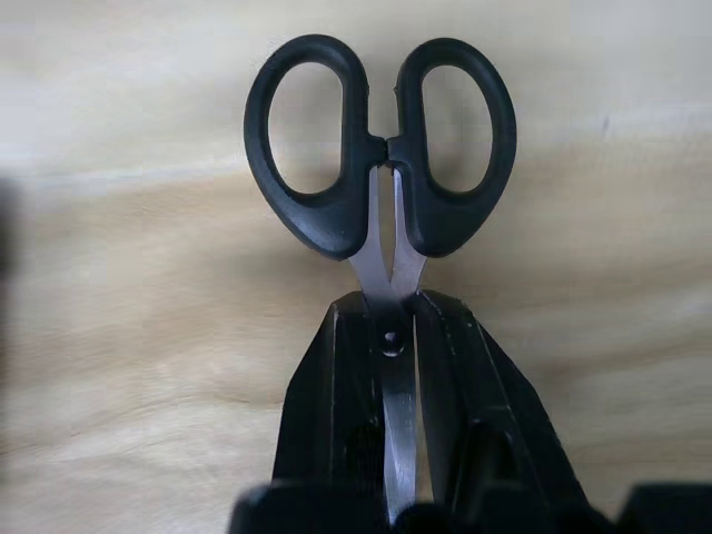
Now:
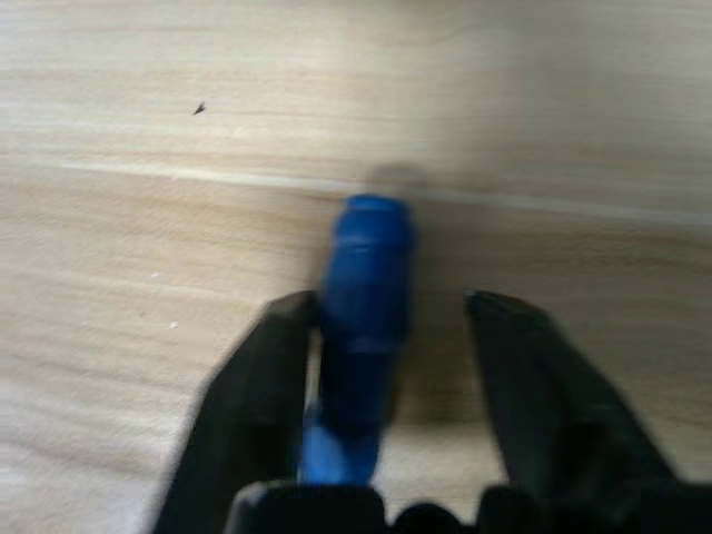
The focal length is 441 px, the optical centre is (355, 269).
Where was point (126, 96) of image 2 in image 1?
out of view
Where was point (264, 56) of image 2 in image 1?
out of view
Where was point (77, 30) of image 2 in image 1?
out of view
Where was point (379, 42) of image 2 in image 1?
out of view
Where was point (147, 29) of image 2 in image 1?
out of view
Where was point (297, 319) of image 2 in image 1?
on the gripper
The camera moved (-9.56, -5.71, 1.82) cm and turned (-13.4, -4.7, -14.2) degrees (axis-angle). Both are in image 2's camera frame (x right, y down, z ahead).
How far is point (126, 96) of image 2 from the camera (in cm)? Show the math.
Same point in image 1: out of view, so can't triangulate
Depth by eye ≈ 12.0 cm
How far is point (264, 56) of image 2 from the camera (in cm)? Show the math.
Same point in image 1: out of view, so can't triangulate
Depth by eye ≈ 11.9 cm
